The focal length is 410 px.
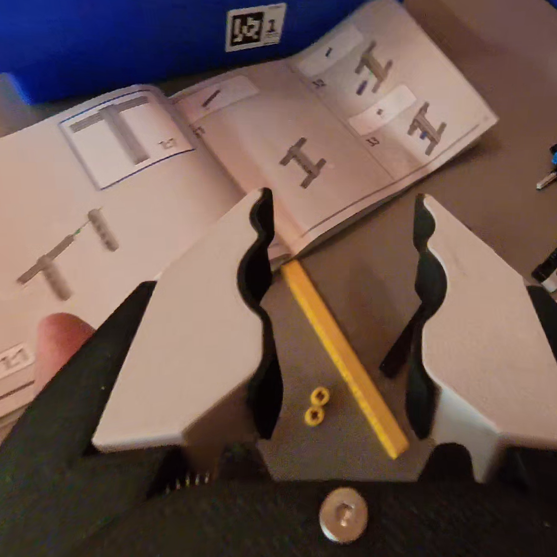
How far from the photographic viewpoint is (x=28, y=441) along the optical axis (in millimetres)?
73

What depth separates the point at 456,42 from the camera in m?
0.33

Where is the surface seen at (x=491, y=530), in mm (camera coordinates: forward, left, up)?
(48, -26, -30)

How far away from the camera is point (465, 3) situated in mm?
364

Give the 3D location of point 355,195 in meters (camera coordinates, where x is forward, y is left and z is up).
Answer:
(0.237, -0.049, 0.051)

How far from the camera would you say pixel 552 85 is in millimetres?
327

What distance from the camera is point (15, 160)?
21.4 centimetres

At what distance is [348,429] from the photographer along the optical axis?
0.19 metres

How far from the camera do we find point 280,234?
217 mm

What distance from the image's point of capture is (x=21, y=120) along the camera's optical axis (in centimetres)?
23.4

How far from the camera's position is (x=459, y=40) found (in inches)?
13.15

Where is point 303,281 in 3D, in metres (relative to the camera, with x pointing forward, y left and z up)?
(0.207, -0.016, 0.000)

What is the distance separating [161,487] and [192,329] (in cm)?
2.9
